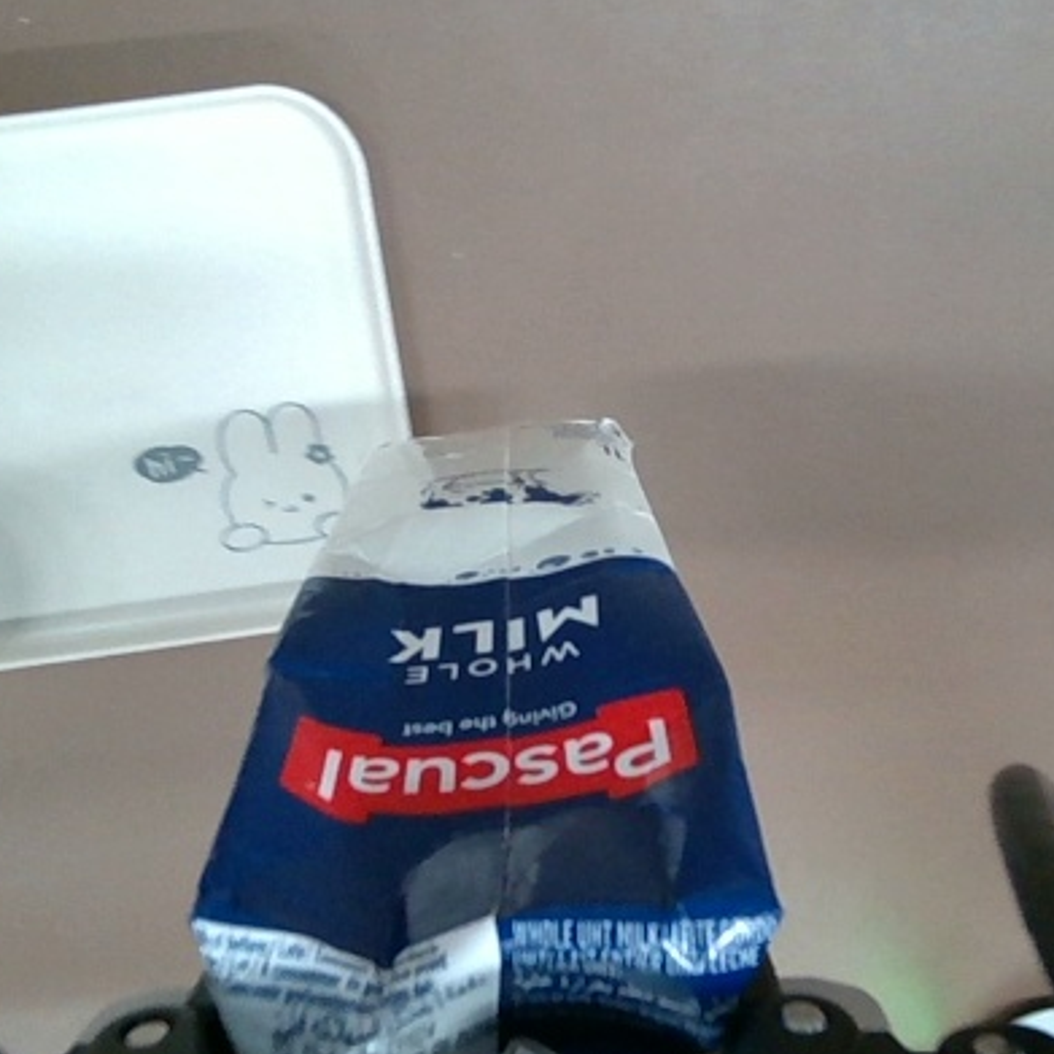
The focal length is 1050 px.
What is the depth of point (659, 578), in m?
0.188
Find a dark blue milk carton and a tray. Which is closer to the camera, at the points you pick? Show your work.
Dark blue milk carton: pixel (489, 842), depth ≈ 12.5 cm
Tray: pixel (93, 332), depth ≈ 41.5 cm
Comparison: 12.5 < 41.5
Closer: dark blue milk carton
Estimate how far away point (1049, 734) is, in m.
0.537
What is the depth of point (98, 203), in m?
0.396
